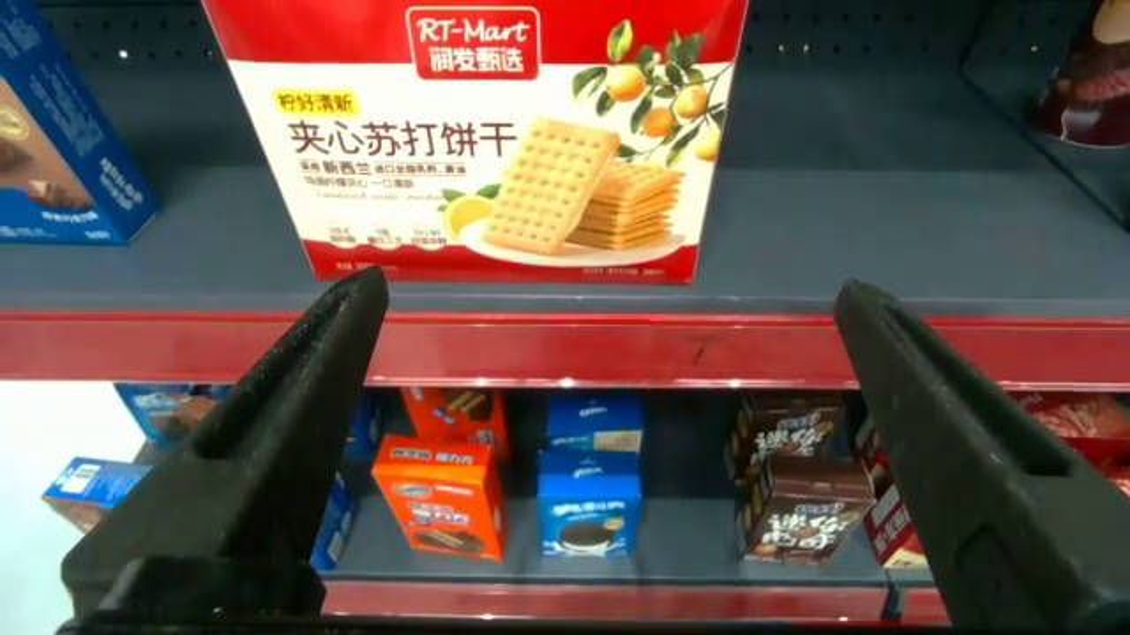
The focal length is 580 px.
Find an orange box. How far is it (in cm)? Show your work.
Location: (456, 415)
Edges: (414, 424), (504, 424)
Span in the image = 504 - 414 = 90 px
Real span ≈ 10.2 cm
Depth = focal length · real span / span in the image = 580 · 10.2 / 90 = 65.7 cm
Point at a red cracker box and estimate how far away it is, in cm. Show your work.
Location: (488, 131)
Edges: (262, 141), (719, 141)
Span in the image = 719 - 262 = 457 px
Real span ≈ 22.5 cm
Depth = focal length · real span / span in the image = 580 · 22.5 / 457 = 28.6 cm
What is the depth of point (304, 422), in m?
0.090
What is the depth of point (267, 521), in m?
0.078
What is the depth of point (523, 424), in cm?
73.5
